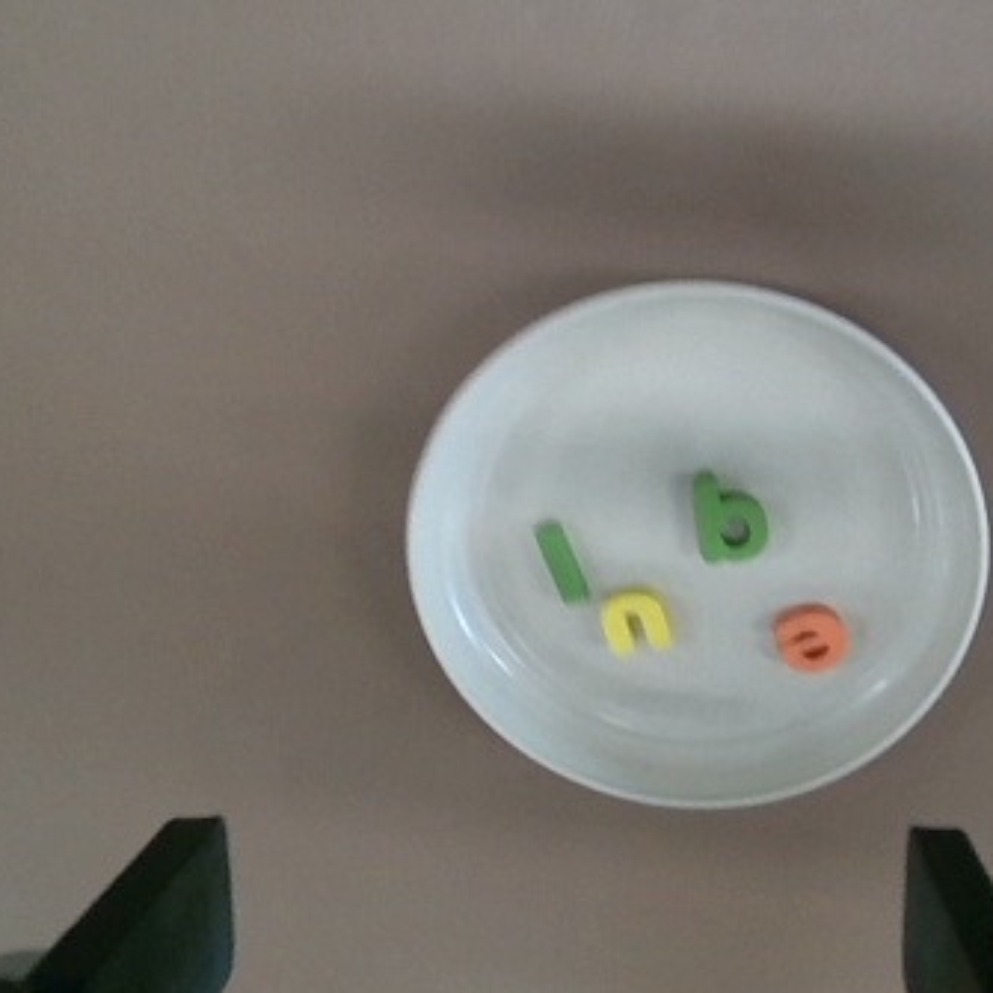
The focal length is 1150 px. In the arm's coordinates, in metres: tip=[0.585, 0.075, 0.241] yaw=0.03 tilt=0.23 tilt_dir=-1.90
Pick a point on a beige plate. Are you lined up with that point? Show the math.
Beige plate: at (677, 398)
Spot straight below the gripper: (672, 376)
Gap right in the image ≈ 0.002 m
Gap up in the image ≈ -0.008 m
Image right, in the arm's axes = (cos(yaw), sin(yaw)) = (cos(0.03), sin(0.03)) = (1.000, 0.030)
Image up, in the arm's axes = (-sin(yaw), cos(yaw)) = (-0.030, 1.000)
Move = gap right × image right + gap up × image up = 0.002 × (1.000, 0.030) + (-0.008) × (-0.030, 1.000) = (0.002, -0.008) m
Target = tip + move = (0.585, 0.075) + (0.002, -0.008) = (0.587, 0.067) m
Distance to move = √(0.002² + (-0.008)²) = 0.008 m
Lined up (within 0.02 m)? 0.008 < 0.02, so yes
